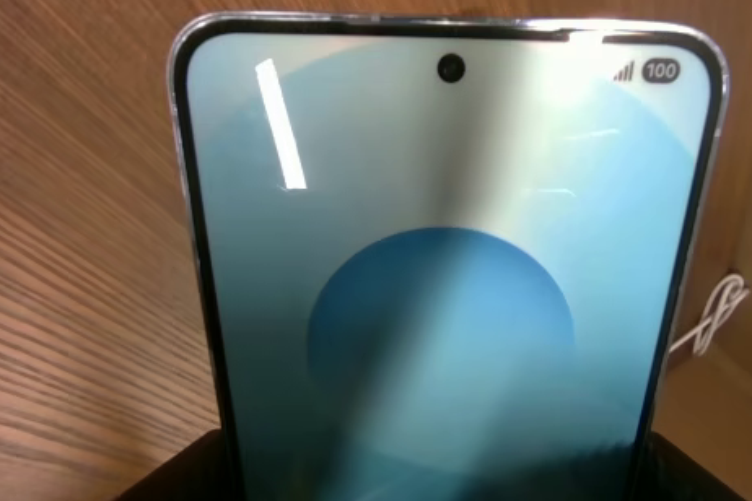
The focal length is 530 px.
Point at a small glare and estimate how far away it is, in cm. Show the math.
Location: (264, 69)
Opposite edges: (263, 62), (296, 187)
Apparent size = √((296 - 263)² + (187 - 62)²) = 129 px
Real size ≈ 1.6 cm
Distance from the camera = focal length · real size / apparent size = 530 · 1.6 / 129 = 6.6 cm
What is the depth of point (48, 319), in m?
0.280
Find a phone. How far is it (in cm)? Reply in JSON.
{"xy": [445, 168], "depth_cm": 7.1}
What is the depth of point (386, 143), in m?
0.070
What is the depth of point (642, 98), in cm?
6.8
